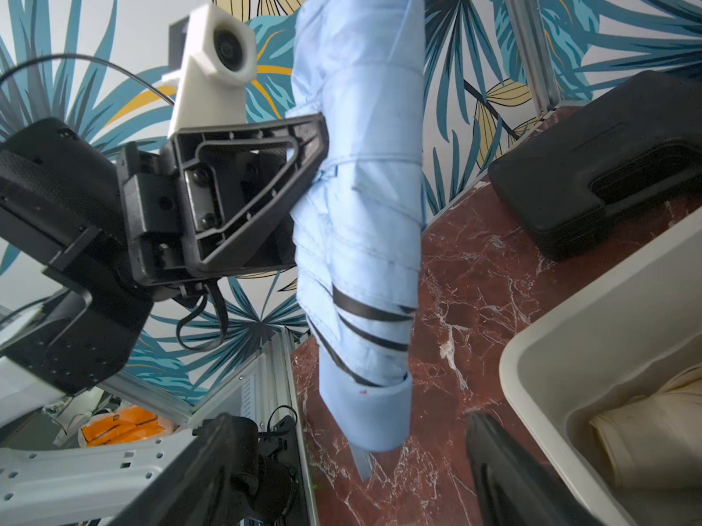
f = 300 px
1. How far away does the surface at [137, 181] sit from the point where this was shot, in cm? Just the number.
13.5
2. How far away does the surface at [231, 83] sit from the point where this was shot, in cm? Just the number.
17.5
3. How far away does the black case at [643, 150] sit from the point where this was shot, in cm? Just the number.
33.4
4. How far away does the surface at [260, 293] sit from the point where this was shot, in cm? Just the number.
63.1
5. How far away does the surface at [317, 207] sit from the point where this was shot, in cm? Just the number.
12.2
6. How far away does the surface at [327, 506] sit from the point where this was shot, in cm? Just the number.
37.5
